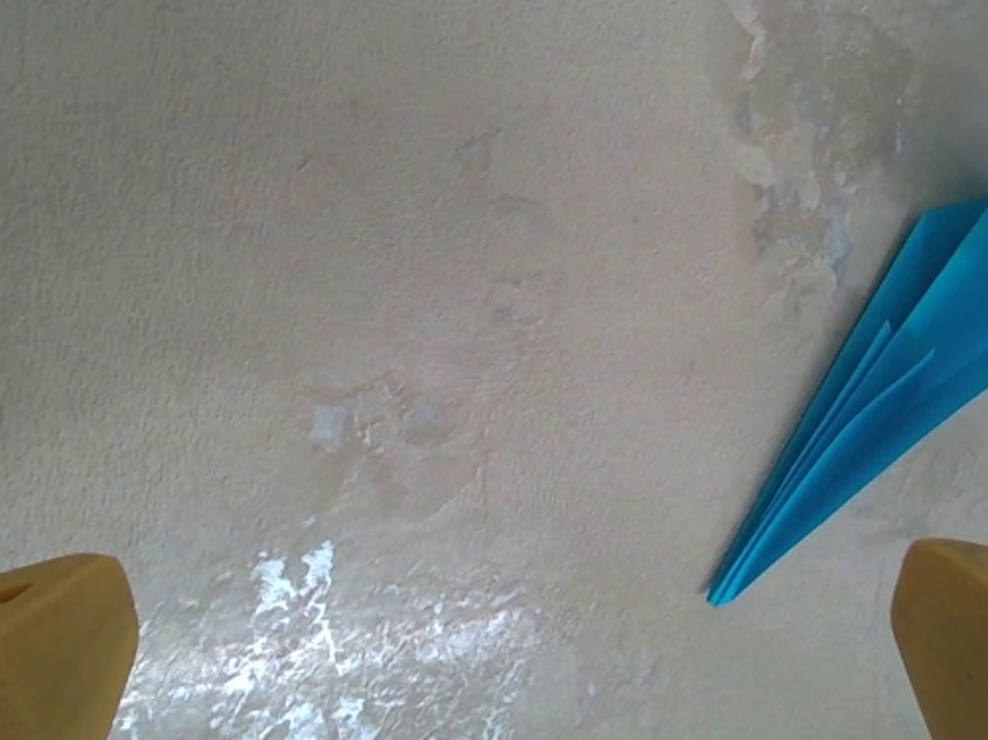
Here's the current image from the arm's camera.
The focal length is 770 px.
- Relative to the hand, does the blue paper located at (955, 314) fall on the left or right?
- right
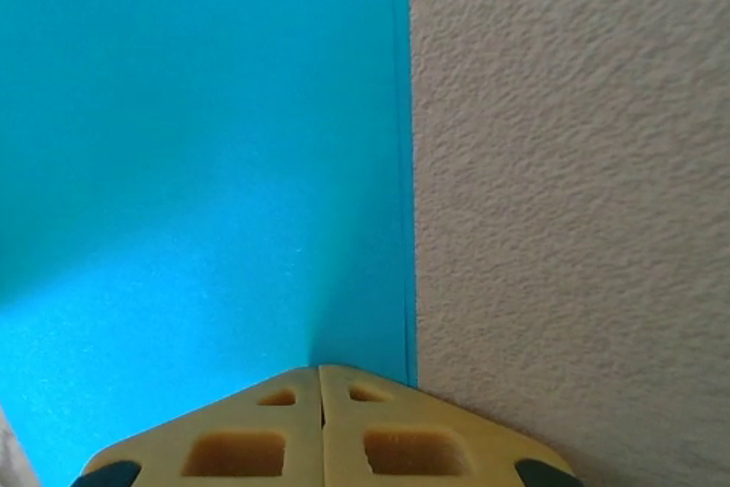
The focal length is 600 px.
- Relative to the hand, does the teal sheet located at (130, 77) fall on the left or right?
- left
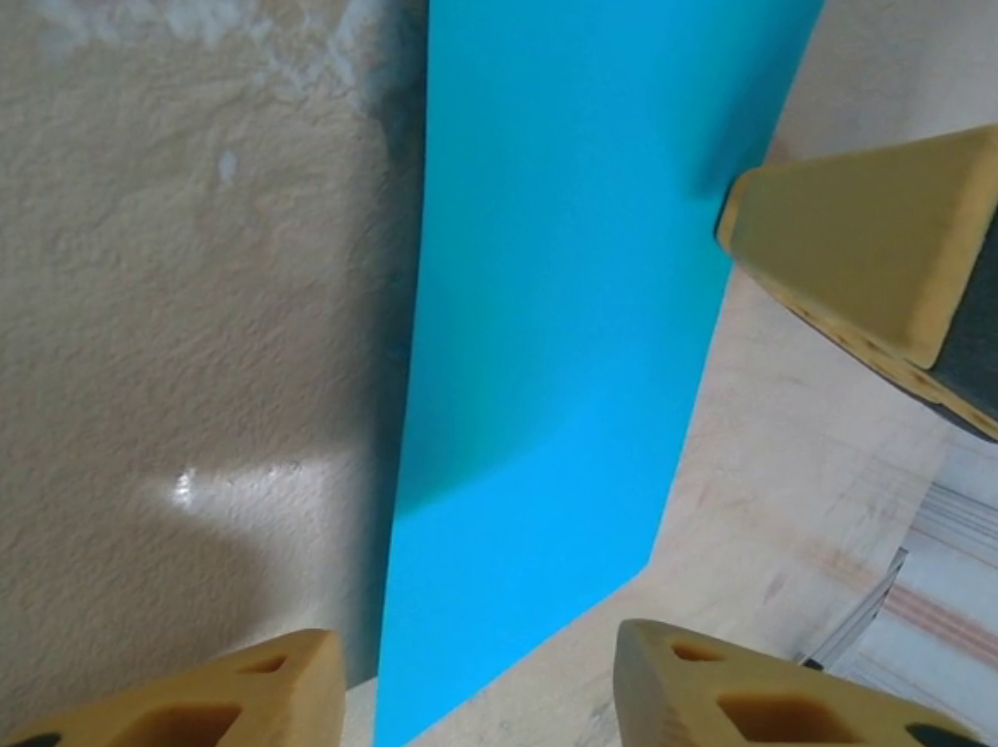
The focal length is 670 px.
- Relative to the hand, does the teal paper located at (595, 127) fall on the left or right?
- right
